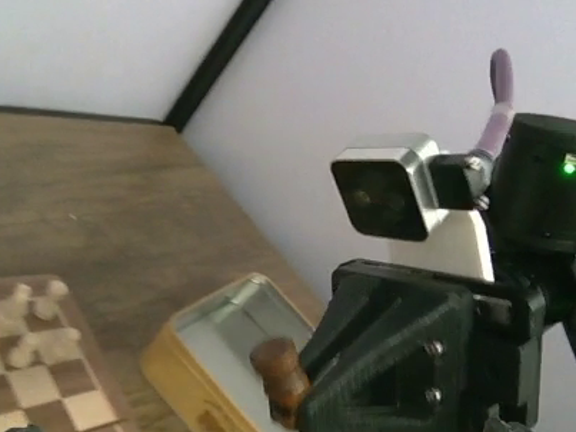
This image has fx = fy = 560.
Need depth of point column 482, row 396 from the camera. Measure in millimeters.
240
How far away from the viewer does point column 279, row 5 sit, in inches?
33.6
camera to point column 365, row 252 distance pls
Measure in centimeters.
81.4
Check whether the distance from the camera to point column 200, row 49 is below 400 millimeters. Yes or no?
No
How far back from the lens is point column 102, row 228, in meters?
0.599
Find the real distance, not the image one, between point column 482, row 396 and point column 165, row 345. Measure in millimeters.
299
